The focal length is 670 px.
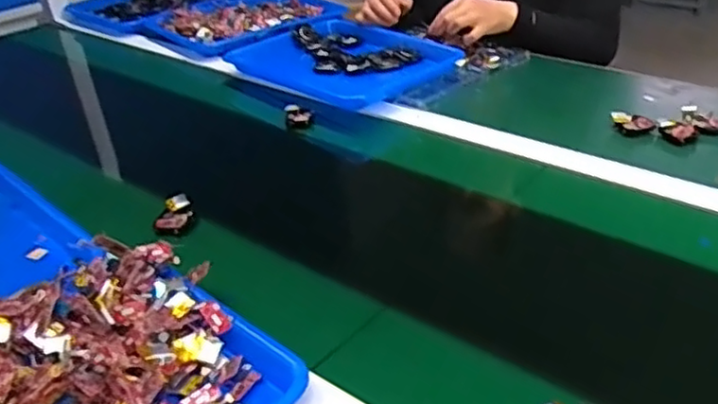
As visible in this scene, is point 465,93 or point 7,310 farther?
point 465,93

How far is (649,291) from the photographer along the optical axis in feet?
4.041

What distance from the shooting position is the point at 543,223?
50.49 inches

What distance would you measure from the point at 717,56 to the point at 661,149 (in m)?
1.880

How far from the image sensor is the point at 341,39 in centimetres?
110.6

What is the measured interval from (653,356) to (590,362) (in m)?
0.125

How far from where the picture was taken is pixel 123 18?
130.8 centimetres

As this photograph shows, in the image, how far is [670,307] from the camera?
3.970 feet

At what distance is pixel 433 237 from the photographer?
1422 mm

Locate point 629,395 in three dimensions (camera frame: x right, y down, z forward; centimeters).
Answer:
(52.3, 37.1, 122.8)

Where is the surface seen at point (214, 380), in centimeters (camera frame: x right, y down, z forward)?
(-10.5, 13.3, 51.7)

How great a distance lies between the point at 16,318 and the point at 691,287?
109.6cm

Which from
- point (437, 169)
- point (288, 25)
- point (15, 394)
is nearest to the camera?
point (15, 394)

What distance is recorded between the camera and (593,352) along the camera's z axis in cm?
128.9

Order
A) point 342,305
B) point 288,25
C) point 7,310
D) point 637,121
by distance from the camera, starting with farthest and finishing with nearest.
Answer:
point 288,25 > point 342,305 > point 637,121 > point 7,310

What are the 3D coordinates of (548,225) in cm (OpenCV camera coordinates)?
(37.8, 4.6, 128.1)

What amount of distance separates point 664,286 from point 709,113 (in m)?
0.529

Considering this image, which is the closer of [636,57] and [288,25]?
[288,25]

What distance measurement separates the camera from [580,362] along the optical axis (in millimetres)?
1297

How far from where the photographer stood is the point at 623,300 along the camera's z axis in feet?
4.137

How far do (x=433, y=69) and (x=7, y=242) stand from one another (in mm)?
584

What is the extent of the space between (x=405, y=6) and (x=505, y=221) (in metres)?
0.484

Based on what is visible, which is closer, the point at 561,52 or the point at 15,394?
the point at 15,394
